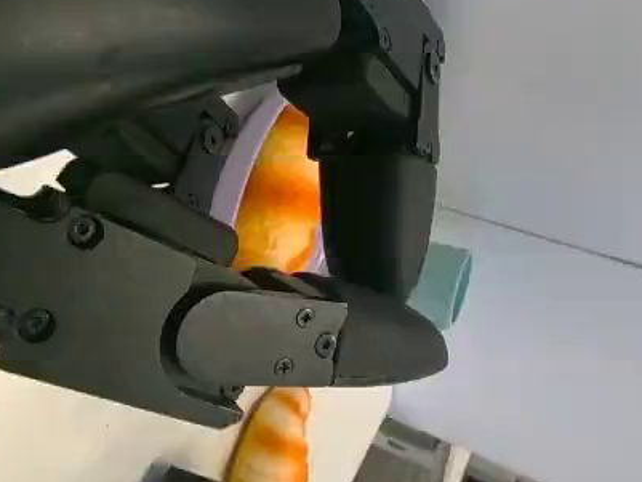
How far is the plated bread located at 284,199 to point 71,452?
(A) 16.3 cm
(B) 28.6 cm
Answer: (A) 16.3 cm
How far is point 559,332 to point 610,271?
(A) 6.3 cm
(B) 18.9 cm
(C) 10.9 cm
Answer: (C) 10.9 cm
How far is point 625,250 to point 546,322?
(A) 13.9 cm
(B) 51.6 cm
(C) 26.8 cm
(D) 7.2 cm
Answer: (A) 13.9 cm
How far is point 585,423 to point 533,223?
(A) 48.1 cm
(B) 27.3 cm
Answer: (B) 27.3 cm
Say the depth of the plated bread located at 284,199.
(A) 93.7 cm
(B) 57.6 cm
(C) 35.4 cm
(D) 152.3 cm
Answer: (C) 35.4 cm
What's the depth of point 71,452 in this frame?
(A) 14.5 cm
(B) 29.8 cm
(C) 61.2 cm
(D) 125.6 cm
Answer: (B) 29.8 cm
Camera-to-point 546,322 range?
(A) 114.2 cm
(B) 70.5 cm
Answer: (B) 70.5 cm
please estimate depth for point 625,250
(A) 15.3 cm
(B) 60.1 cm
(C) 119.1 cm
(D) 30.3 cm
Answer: (B) 60.1 cm
